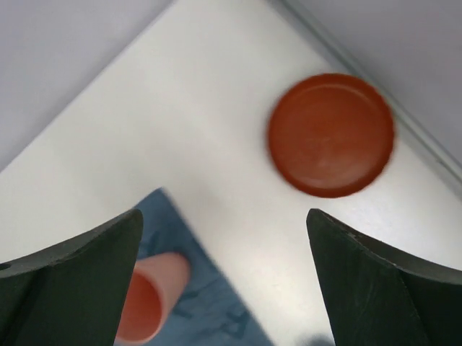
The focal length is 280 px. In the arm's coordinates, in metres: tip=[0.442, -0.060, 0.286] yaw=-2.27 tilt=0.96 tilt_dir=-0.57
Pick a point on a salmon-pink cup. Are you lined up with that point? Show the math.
Salmon-pink cup: pixel (161, 275)
Where the gripper would land if lowered straight down: (261, 202)
Offset right in the image ≈ -0.108 m
Offset up in the image ≈ -0.082 m
Image right, in the arm's axes = (cos(yaw), sin(yaw)) = (cos(-2.27), sin(-2.27)) = (-0.644, -0.765)
Image up, in the arm's axes = (-sin(yaw), cos(yaw)) = (0.765, -0.644)
Move = offset right × image right + offset up × image up = -0.108 × (-0.644, -0.765) + (-0.082) × (0.765, -0.644) = (0.007, 0.135) m
Target = tip + move = (0.442, -0.060) + (0.007, 0.135) = (0.449, 0.075) m
Length of the move = √(0.007² + 0.135²) = 0.135 m
Lined up (within 0.02 m)? 0.135 ≥ 0.02, so no
